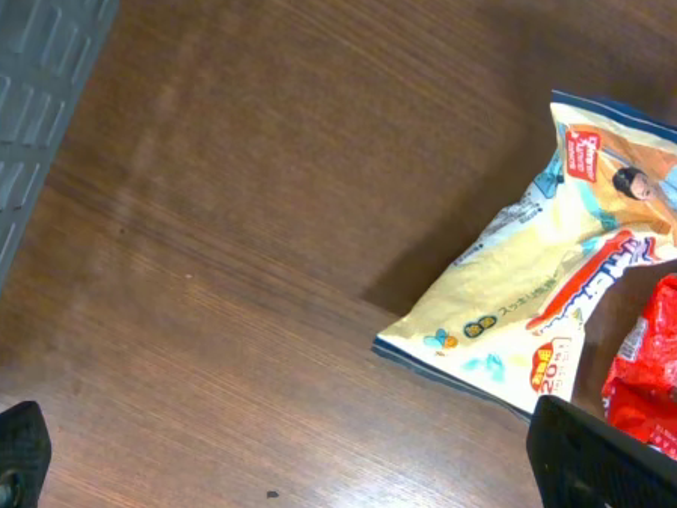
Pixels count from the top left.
Q: What distance separates the surface at (433, 196) from the camera? A rough figure will do. Write numbers in words.
A: three hundred twenty-four millimetres
Q: In this picture, how far from the camera is the surface at (238, 205)? A rough figure will do. Write numbers in words.
A: three hundred ten millimetres
Q: Estimate the real-world distance between the surface at (498, 344) and the surface at (439, 195). A rough figure will do. Write numbers in words.
A: one hundred one millimetres
Q: How far from the camera would you say the surface at (184, 14) is? A rough figure will do. Write numbers in words.
A: two hundred ninety-three millimetres
Q: Depth reading at the surface at (456, 370)? A rough figure will do. Write numbers in words.
A: two hundred ninety-four millimetres
